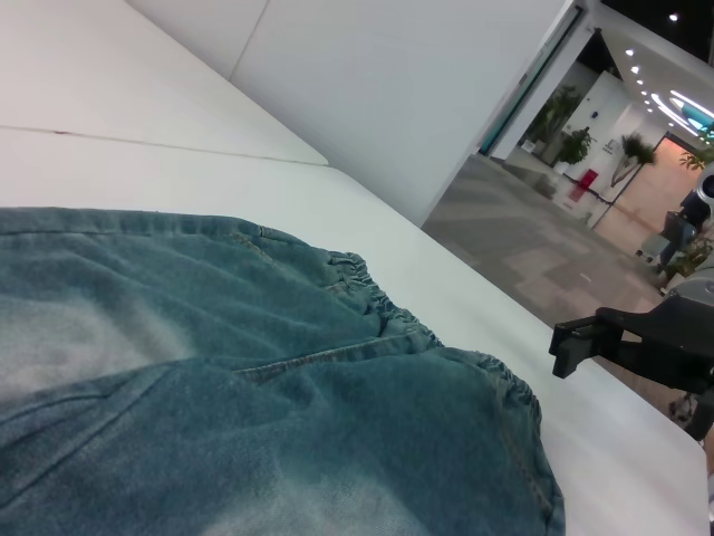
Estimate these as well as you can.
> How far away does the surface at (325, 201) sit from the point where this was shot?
around 799 mm
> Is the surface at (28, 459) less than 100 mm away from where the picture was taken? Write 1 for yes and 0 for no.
0
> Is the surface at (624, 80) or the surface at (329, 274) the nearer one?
the surface at (329, 274)
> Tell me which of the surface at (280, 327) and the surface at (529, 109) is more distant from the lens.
the surface at (529, 109)
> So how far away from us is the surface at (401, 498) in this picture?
around 374 mm
